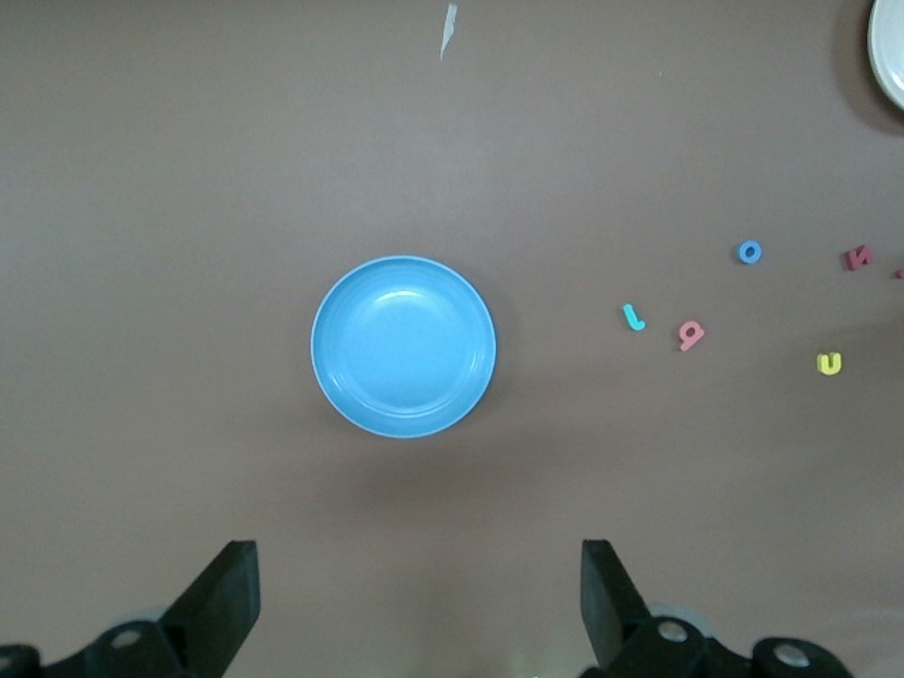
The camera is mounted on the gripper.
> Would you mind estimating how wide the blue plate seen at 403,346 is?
~0.196 meters
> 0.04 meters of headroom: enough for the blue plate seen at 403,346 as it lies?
yes
